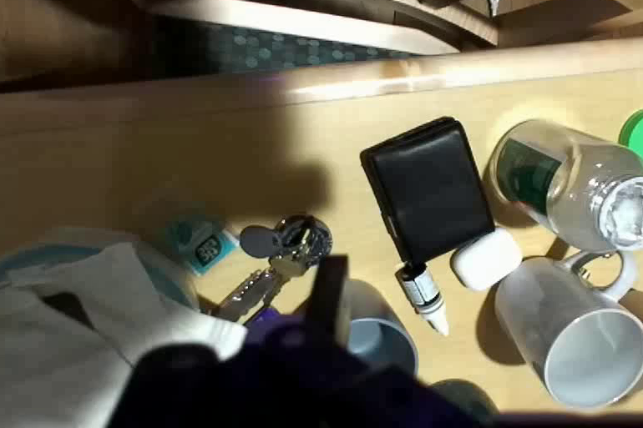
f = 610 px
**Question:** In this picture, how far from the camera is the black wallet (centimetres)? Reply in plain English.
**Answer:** In this image, the depth of the black wallet is roughly 49.9 centimeters.

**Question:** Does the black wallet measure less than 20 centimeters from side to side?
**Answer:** Yes.

